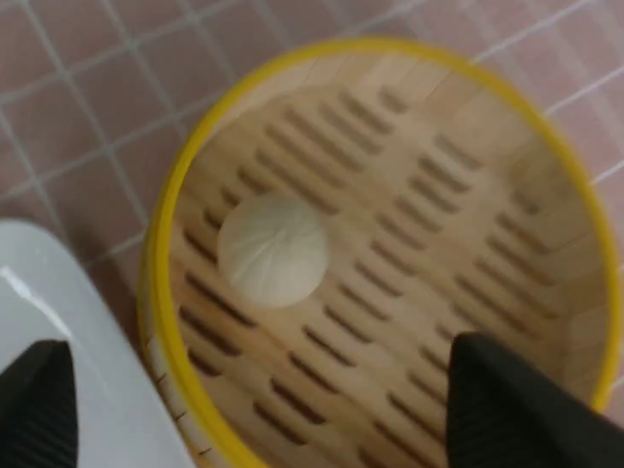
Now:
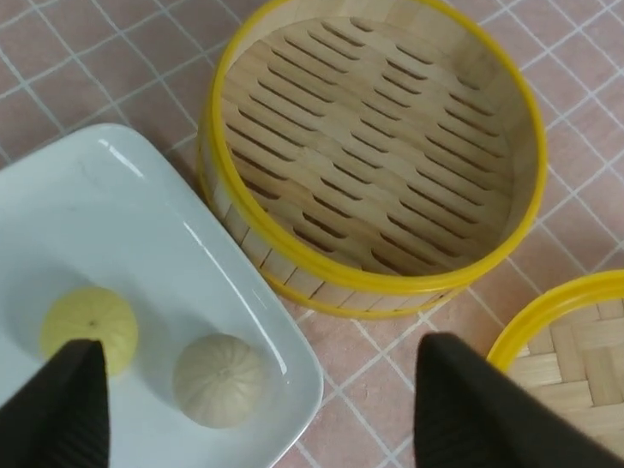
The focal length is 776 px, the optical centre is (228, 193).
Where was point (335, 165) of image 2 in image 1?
[327, 310]
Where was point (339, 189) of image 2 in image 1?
[326, 348]
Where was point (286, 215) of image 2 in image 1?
[247, 383]
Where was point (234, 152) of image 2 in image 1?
[189, 280]
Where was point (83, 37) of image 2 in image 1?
[10, 74]
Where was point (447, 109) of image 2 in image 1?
[491, 238]
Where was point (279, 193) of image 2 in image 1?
[241, 347]
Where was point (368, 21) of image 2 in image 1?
[404, 94]
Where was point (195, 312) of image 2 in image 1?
out of view
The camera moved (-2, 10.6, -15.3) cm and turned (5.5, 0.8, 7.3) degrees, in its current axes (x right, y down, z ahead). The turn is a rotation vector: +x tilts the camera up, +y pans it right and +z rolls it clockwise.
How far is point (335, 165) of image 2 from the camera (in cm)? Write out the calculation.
Match in image 1: (327, 310)
Lens distortion: small
Corrected for the turn = (327, 310) rotated by (-5.5, -0.8, -7.3) degrees = (337, 374)
Parallax in y = 374 − 165 = 209 px
Pixels from centre = 374 − 193 = 181 px
Depth = (focal length × move down − pixels from centre × move ahead) / parallax = (776 × 10.6 − 181 × (-15.3)) / 209 = (8225.6 − (-2769.3)) / 209 = 10994.9 / 209 = 52.6 cm
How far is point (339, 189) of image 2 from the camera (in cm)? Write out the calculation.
Match in image 1: (326, 348)
Lens distortion: small
Corrected for the turn = (326, 348) rotated by (-5.5, -0.8, -7.3) degrees = (341, 413)
Parallax in y = 413 − 189 = 224 px
Pixels from centre = 413 − 193 = 220 px
Depth = (focal length × move down − pixels from centre × move ahead) / parallax = (776 × 10.6 − 220 × (-15.3)) / 224 = (8225.6 − (-3366)) / 224 = 11591.6 / 224 = 51.7 cm
